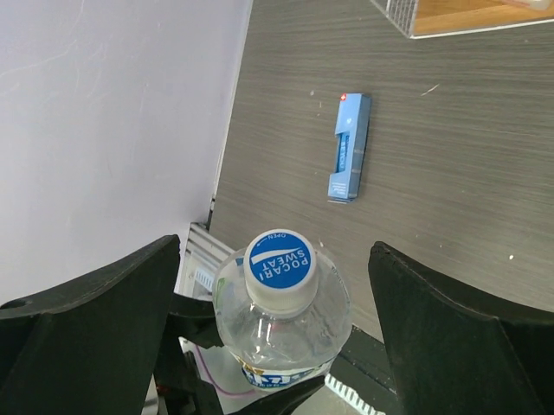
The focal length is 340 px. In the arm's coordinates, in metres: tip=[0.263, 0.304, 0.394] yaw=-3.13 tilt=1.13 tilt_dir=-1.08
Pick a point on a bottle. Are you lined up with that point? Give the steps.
Bottle: pixel (281, 298)
Where the gripper would land if lowered straight down: (274, 247)
Offset right in the picture ≈ 0.004 m
Offset up in the picture ≈ -0.021 m
Picture right, in the arm's axes = (cos(yaw), sin(yaw)) = (cos(-3.13), sin(-3.13)) = (-1.000, -0.012)
Picture up, in the arm's axes = (-sin(yaw), cos(yaw)) = (0.012, -1.000)
Move = offset right × picture right + offset up × picture up = 0.004 × (-1.000, -0.012) + (-0.021) × (0.012, -1.000) = (-0.004, 0.021) m
New position = tip + move = (0.263, 0.304) + (-0.004, 0.021) = (0.259, 0.325) m
Length of the move = √((-0.004)² + 0.021²) = 0.021 m
Lined up (within 0.02 m)? 0.021 ≥ 0.02, so no
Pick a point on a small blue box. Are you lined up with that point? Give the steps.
Small blue box: pixel (355, 107)
Where the gripper would land if lowered straight down: (274, 247)
Offset right in the picture ≈ -0.160 m, after correcting for the viewing angle (in raw pixels, the point is right of the landing spot)
Offset up in the picture ≈ 0.188 m
Picture right, in the arm's axes = (cos(yaw), sin(yaw)) = (cos(-3.13), sin(-3.13)) = (-1.000, -0.012)
Picture up, in the arm's axes = (-sin(yaw), cos(yaw)) = (0.012, -1.000)
Move = offset right × picture right + offset up × picture up = -0.160 × (-1.000, -0.012) + 0.188 × (0.012, -1.000) = (0.162, -0.186) m
New position = tip + move = (0.263, 0.304) + (0.162, -0.186) = (0.425, 0.118) m
Length of the move = √(0.162² + (-0.186)²) = 0.247 m
Lined up (within 0.02 m)? 0.247 ≥ 0.02, so no
